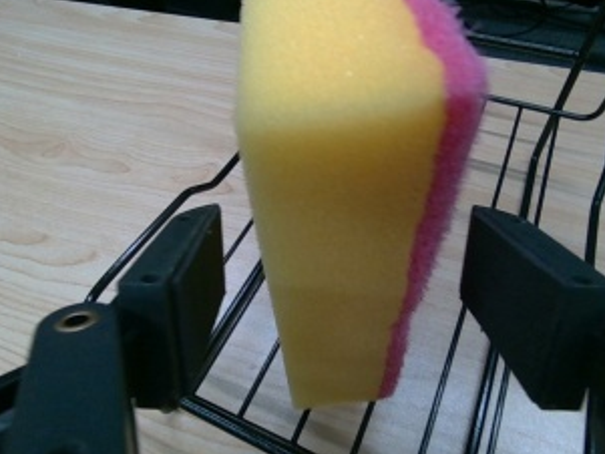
Seen from the camera, the sponge at (340, 193) lies at a depth of 6.0 cm.
The distance between the lens and point (139, 322) is 7.2 cm.
From the camera's viewpoint, the closer of point (505, 406) and point (195, 57) is point (505, 406).
